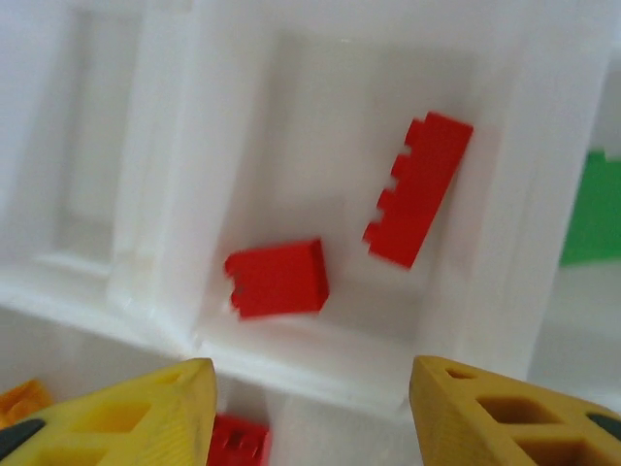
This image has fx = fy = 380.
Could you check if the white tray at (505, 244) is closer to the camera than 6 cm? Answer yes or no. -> no
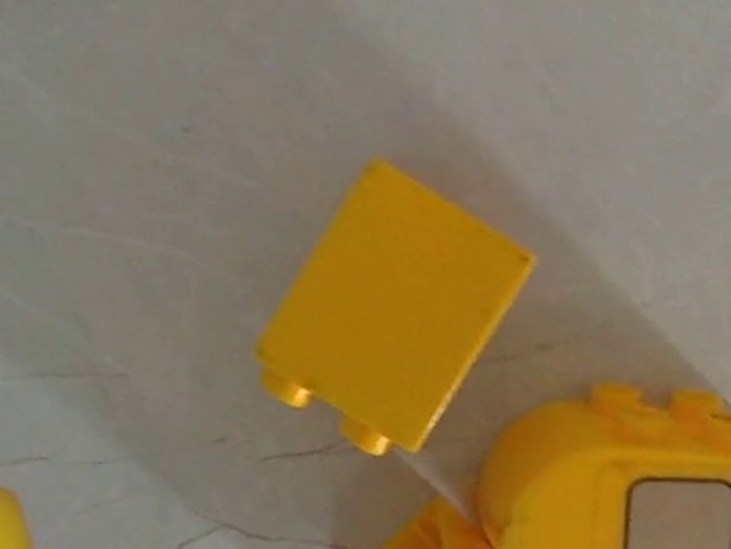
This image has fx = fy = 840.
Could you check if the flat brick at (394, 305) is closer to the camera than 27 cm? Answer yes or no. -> yes
